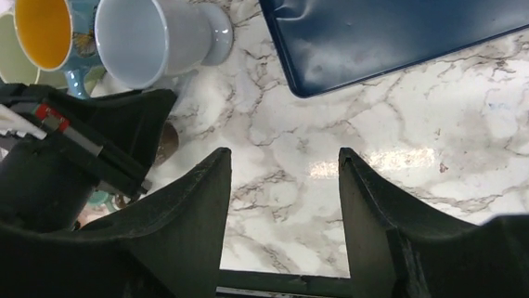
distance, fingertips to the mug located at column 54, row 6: 33.3 centimetres.
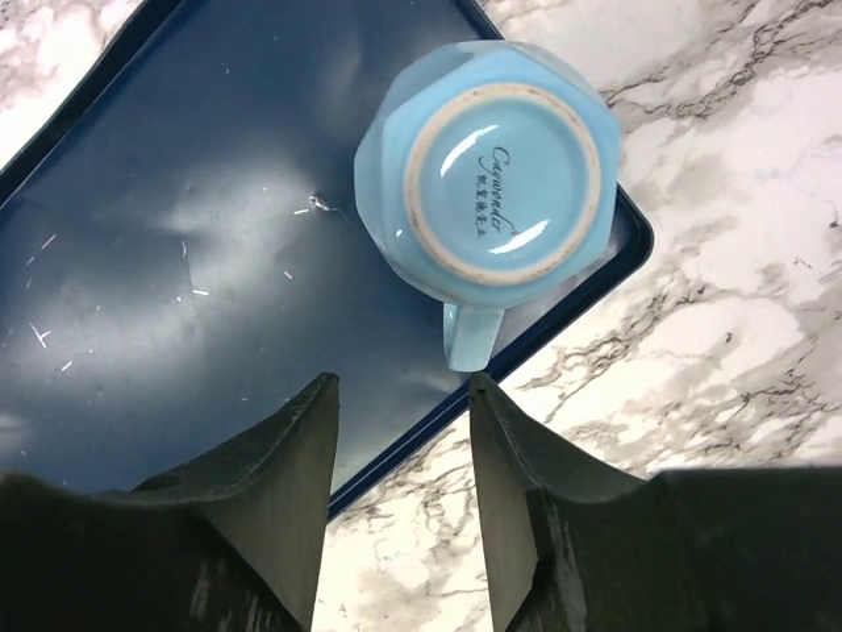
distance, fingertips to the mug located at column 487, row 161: 6.6 centimetres.
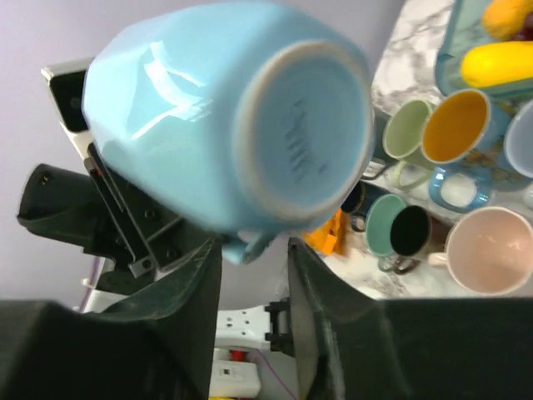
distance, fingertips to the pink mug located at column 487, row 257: 32.2 centimetres.
